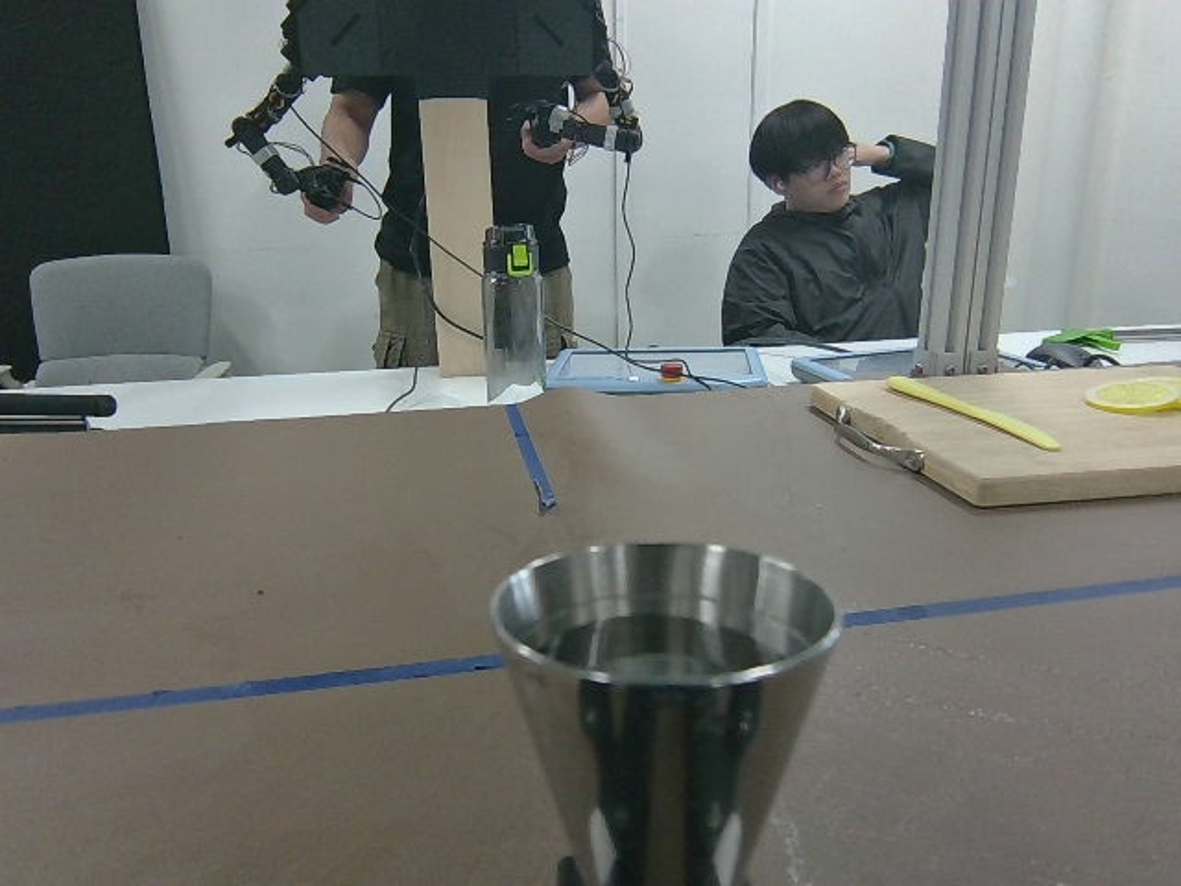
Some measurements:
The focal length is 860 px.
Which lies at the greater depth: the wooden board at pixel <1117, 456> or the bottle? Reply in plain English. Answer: Comparing how far the wooden board at pixel <1117, 456> and the bottle are from the camera, the farther is the bottle.
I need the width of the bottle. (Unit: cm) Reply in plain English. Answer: The true width of the bottle is 6.3 cm.
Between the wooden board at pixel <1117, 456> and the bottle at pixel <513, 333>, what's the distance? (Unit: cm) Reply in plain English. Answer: The segment joining the wooden board at pixel <1117, 456> and the bottle at pixel <513, 333> has a length of 61.2 cm.
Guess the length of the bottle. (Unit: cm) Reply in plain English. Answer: The maximum extent of the bottle is roughly 17.3 cm.
